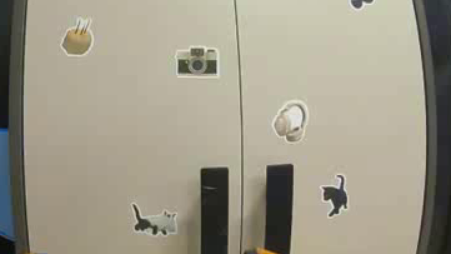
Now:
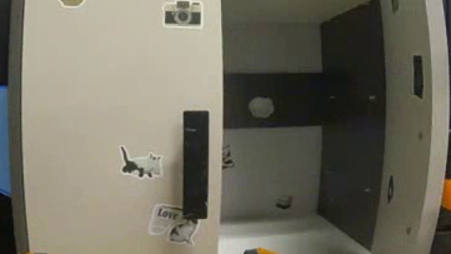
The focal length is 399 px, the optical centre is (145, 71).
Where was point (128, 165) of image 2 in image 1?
[140, 223]
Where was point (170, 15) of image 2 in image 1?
[184, 64]
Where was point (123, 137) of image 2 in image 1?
[133, 190]
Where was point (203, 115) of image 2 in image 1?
[221, 172]
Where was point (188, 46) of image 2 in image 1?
[202, 95]
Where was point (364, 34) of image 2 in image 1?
hidden
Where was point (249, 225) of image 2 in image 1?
out of view
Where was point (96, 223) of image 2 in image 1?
out of view
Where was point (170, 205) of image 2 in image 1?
out of view
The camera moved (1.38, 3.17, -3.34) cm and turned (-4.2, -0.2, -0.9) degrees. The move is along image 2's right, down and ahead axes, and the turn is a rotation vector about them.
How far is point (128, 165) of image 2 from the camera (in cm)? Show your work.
In image 1: (140, 223)
Lens distortion: too large to triangulate
Depth by eye ≈ 46.1 cm
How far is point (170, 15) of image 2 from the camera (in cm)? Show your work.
In image 1: (184, 64)
Lens distortion: too large to triangulate
Depth by eye ≈ 47.3 cm
